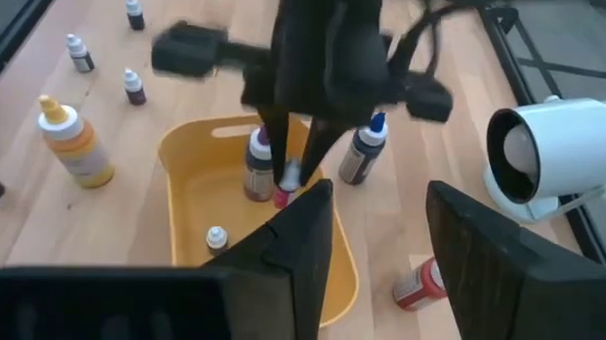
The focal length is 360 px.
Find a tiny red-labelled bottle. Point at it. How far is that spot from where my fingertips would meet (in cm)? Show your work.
Where the fingertips would meet: pixel (377, 202), depth ≈ 10.9 cm
Tiny red-labelled bottle: pixel (418, 289), depth ≈ 32.1 cm
Ahead = object depth − fingertip depth = 32.1 − 10.9 = 21.2 cm
Right of the fingertips ≈ 5.7 cm
Down from the fingertips ≈ 11.4 cm
Straight-line distance = √(ahead² + right² + down²) = √(21.2² + 5.7² + 11.4²) = 24.7 cm
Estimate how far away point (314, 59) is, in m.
0.172
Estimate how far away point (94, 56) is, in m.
0.452
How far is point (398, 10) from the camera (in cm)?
67.5
